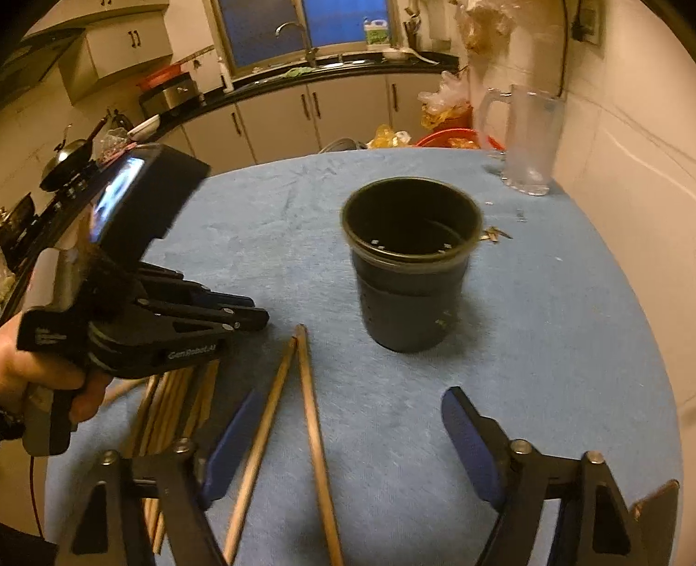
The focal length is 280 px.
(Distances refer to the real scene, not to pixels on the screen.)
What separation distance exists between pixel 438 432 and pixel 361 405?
5.5 cm

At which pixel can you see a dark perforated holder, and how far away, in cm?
(409, 266), 13.0 cm

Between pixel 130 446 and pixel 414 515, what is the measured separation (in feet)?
0.763

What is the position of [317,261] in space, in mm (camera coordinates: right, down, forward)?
(-29, -21, 272)

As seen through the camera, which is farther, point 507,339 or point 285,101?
point 285,101

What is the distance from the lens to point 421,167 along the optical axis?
1.248 ft

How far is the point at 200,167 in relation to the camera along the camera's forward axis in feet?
0.335

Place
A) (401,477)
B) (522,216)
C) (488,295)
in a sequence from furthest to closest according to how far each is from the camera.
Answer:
(522,216) > (488,295) > (401,477)

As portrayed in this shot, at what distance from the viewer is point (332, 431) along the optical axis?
16.6 cm

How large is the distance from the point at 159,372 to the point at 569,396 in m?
0.262

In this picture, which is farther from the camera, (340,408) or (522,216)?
(522,216)

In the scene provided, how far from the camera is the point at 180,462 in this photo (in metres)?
0.060

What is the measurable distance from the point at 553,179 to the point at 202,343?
50.4cm

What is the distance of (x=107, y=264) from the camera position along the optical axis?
0.279 feet

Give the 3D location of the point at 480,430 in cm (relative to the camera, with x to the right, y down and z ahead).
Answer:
(4.4, 4.7, 7.6)

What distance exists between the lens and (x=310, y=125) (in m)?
1.246

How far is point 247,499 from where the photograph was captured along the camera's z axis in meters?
0.136

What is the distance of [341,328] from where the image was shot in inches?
8.61

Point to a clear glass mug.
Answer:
[529,137]
